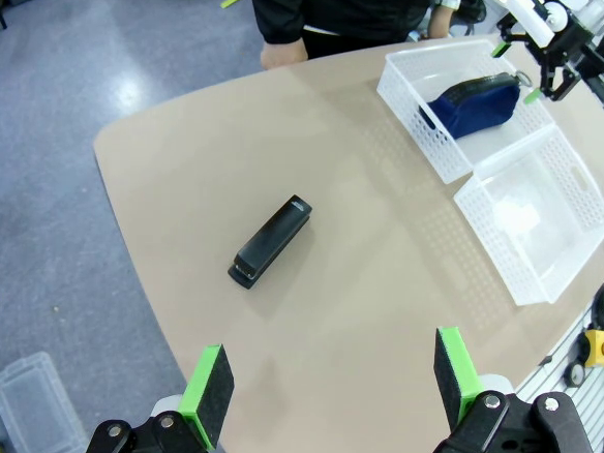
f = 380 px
Query: Need depth of the surface at [113, 334] from the camera. Roughly is fine.
Result: around 1169 mm
Query: How far away does the surface at [240, 173] sit from the point where this was shot? Roughly is fine.
Result: around 477 mm
Query: Which object has the greater depth, the surface at [426, 167] or the surface at [96, 63]?
Result: the surface at [96, 63]
Query: Is the camera more than 61 mm away from the surface at [552, 400]? Return a boolean.
Result: true
Query: Quick one: depth of the surface at [94, 5]? Roughly is fine.
Result: around 1796 mm
Query: How far off is the surface at [577, 391] from whoever took this picture? Roughly is fine.
Result: around 603 mm
